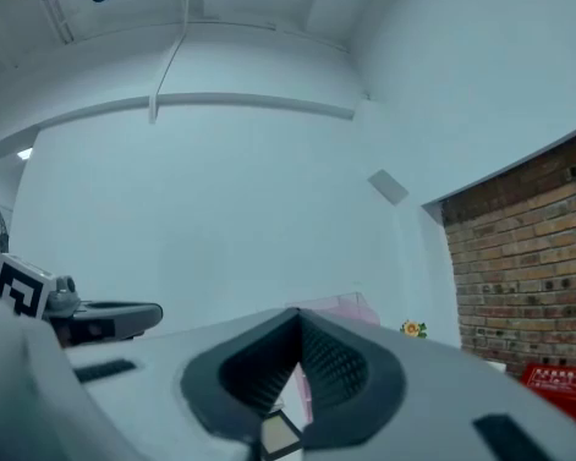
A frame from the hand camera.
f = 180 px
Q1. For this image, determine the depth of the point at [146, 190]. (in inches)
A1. 28.1 inches

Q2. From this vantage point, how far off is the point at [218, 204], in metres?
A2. 0.773 metres

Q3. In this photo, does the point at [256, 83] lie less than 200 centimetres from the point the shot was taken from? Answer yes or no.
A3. Yes

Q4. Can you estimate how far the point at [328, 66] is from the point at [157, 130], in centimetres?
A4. 121.2 centimetres

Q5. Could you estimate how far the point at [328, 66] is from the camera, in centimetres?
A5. 104.8 centimetres

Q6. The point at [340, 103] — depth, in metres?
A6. 0.976 metres

